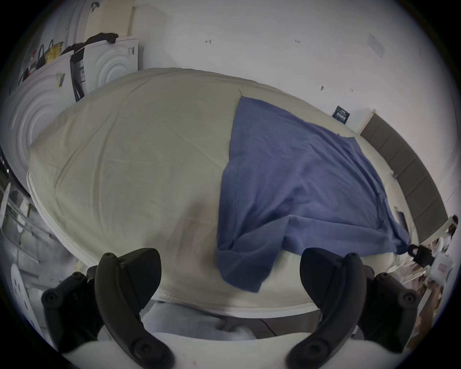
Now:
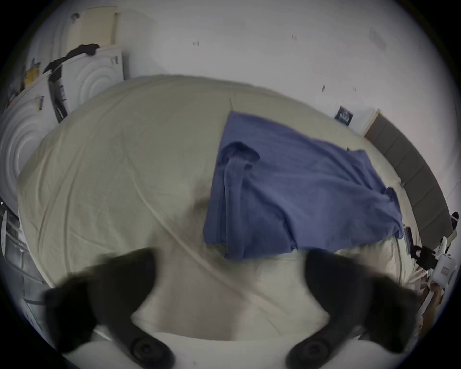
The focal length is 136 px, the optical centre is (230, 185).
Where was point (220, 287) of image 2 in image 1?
[239, 182]
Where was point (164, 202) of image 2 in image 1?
[198, 135]
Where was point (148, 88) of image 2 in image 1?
[169, 77]
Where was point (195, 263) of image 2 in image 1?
[221, 165]
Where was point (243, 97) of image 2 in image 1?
[250, 89]
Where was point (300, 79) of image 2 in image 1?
[300, 79]
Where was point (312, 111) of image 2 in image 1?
[309, 106]
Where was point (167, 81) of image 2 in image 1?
[185, 73]
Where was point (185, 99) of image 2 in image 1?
[204, 86]
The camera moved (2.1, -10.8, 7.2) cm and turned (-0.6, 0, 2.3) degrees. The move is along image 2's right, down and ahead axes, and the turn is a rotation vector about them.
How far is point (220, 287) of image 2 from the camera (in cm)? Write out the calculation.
Match in image 1: (239, 182)
Lens distortion: too large to triangulate
Depth ≈ 11.2 cm
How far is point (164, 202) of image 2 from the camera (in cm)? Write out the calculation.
Match in image 1: (198, 135)
Lens distortion: too large to triangulate
Depth ≈ 15.3 cm
